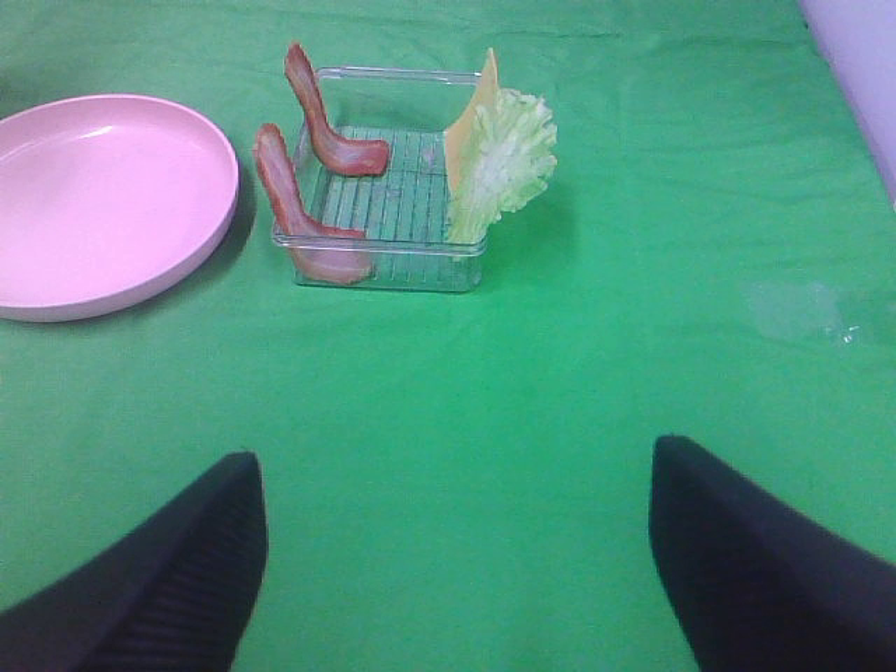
(1) How far forward until the jaws are level with the bacon strip @ <343, 154>?
Solution: The approach-axis offset between the TCP and the bacon strip @ <343, 154> is 440 mm.
(2) can u tell if the bacon strip @ <343, 154> is left or right of gripper
Solution: The bacon strip @ <343, 154> lies to the gripper's left.
